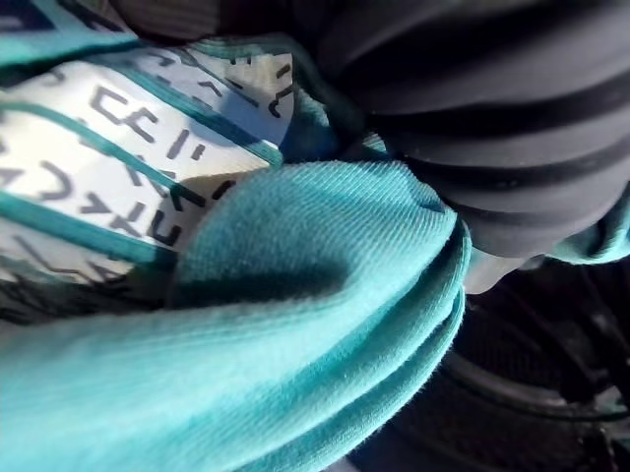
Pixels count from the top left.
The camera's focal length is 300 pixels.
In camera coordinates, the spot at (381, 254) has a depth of 55mm.
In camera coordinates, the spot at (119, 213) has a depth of 59mm.
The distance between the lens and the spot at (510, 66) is 61mm.
